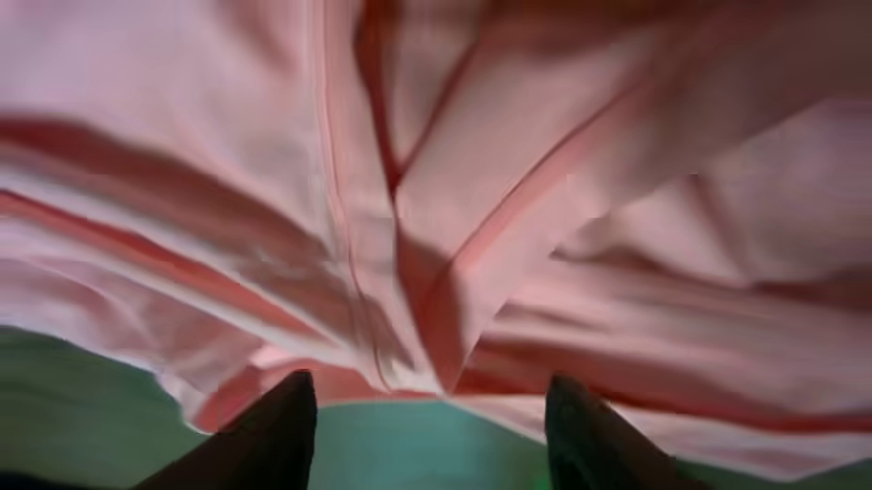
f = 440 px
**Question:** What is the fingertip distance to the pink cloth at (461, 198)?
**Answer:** 5.4 centimeters.

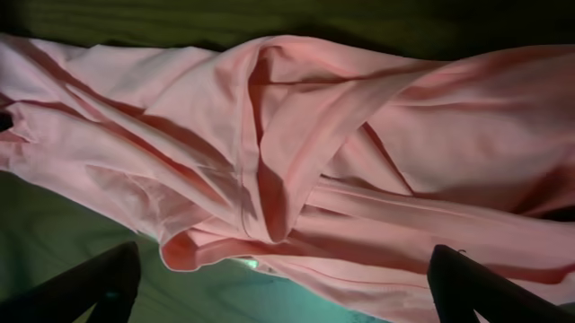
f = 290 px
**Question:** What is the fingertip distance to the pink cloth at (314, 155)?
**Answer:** 11.9 centimeters.

